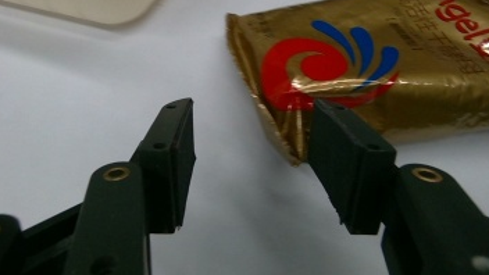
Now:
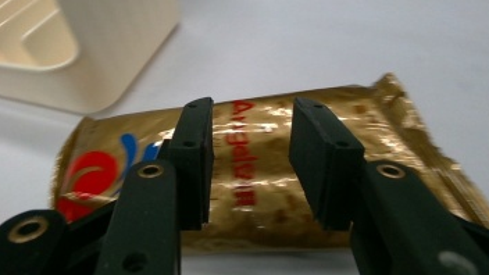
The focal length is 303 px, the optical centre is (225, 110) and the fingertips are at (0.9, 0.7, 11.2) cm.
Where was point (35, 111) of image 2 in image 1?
[48, 22]
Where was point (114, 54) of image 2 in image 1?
out of view
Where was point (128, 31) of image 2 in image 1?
out of view
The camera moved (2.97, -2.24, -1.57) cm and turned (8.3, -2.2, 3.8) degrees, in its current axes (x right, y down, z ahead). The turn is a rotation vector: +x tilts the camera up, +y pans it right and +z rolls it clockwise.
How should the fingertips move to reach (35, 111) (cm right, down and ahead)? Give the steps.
Match in image 1: (48, 22)
Lens distortion: small
With the camera's turn undone = (48, 22) rotated by (-8.3, 2.2, -3.8) degrees = (64, 80)
Disparity in y = 80 − 111 = -31 px
Pixels from centre = 80 − 110 = -30 px
Depth = (focal length × move down − pixels from centre × move ahead) / disparity = (303 × (-2.24) − (-30) × (-1.57)) / (-31) = (-678.72 − 47.1) / (-31) = -725.82 / (-31) = 23.4 cm
Right of the camera = (x − centre x) × depth / focal length = (35 − 225) × 23.4 / 303 = -14.7 cm
Down from the camera = (y − centre y) × depth / focal length = (111 − 110) × 23.4 / 303 = 0.1 cm
Offset = (right, down, depth) − fingertips = (-14.7, 0.1, 23.4) − (0.9, 0.7, 11.2) = (-15.6, -0.6, 12.2) cm
Is that point where the fingertips would close? no
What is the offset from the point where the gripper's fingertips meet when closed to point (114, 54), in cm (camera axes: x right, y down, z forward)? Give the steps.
Match in image 1: out of view, so can't triangulate
Depth ≈ 19.3 cm
Right of the camera = (x − centre x) × depth / focal length = (114 − 225) × 19.3 / 303 = -7.1 cm
Down from the camera = (y − centre y) × depth / focal length = (54 − 110) × 19.3 / 303 = -3.6 cm
Offset = (right, down, depth) − fingertips = (-7.1, -3.6, 19.3) − (0.9, 0.7, 11.2) = (-8.0, -4.3, 8.1) cm
Is that point where the fingertips would close? no
